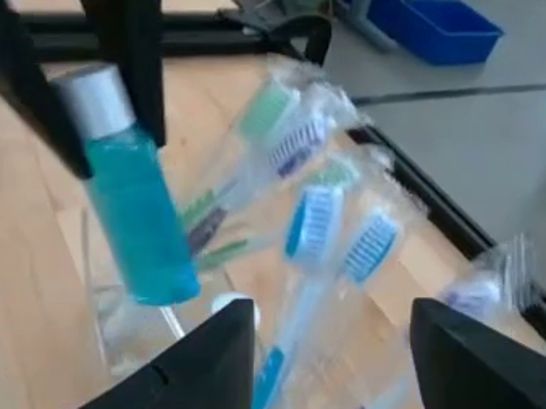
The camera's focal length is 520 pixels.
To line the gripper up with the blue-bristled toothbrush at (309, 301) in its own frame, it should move 1 millimetre right and 47 millimetres down.
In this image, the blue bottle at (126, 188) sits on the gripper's left.
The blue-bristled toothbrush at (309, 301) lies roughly 105 millimetres from the fingertips.
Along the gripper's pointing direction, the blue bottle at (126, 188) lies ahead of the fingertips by 74 millimetres.
